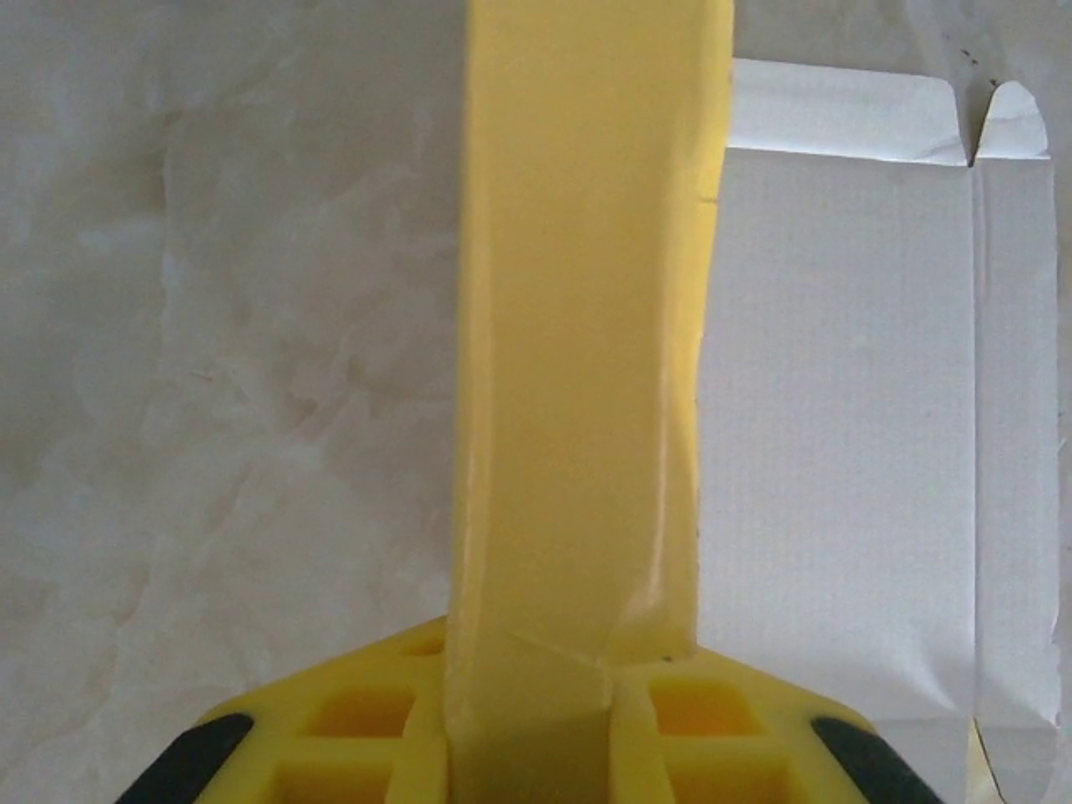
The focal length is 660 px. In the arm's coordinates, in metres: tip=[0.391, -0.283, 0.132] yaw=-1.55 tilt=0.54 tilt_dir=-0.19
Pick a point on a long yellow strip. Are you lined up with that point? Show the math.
Long yellow strip: pixel (597, 118)
Spot straight below the gripper: (530, 648)
Error right in the image ≈ 0.002 m
Error up in the image ≈ 0.059 m
Image right, in the arm's axes = (cos(yaw), sin(yaw)) = (cos(-1.55), sin(-1.55)) = (0.021, -1.000)
Image up, in the arm's axes = (-sin(yaw), cos(yaw)) = (1.000, 0.021)
Move = error right × image right + error up × image up = 0.002 × (0.021, -1.000) + 0.059 × (1.000, 0.021) = (0.059, -0.001) m
Goal = tip + move = (0.391, -0.283) + (0.059, -0.001) = (0.450, -0.284) m
Distance to move = √(0.059² + (-0.001)²) = 0.059 m
Lined up (within 0.02 m)? 0.059 ≥ 0.02, so no
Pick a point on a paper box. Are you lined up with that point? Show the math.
Paper box: pixel (880, 367)
Spot straight below the gripper: (530, 648)
Error right in the image ≈ 0.133 m
Error up in the image ≈ 0.056 m
Image right, in the arm's axes = (cos(yaw), sin(yaw)) = (cos(-1.55), sin(-1.55)) = (0.021, -1.000)
Image up, in the arm's axes = (-sin(yaw), cos(yaw)) = (1.000, 0.021)
Move = error right × image right + error up × image up = 0.133 × (0.021, -1.000) + 0.056 × (1.000, 0.021) = (0.059, -0.132) m
Goal = tip + move = (0.391, -0.283) + (0.059, -0.132) = (0.450, -0.415) m
Distance to move = √(0.059² + (-0.132)²) = 0.145 m
Lined up (within 0.02 m)? 0.145 ≥ 0.02, so no
